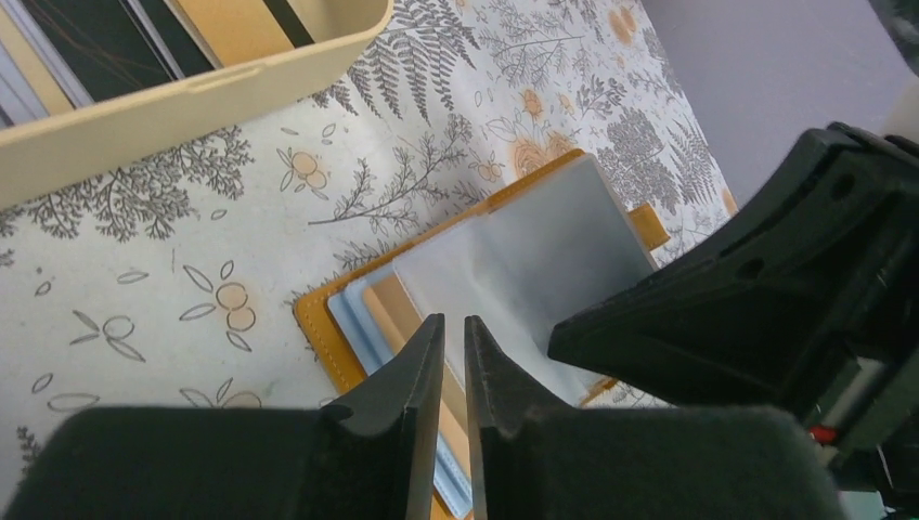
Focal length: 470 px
Should the TCP slide left or right to align with the beige oval plastic tray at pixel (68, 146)?
a) right
b) left
b)
How far into the scene is the beige oval plastic tray, counting from the camera?
a) 0.419 m
b) 0.106 m
c) 0.834 m
d) 0.210 m
b)
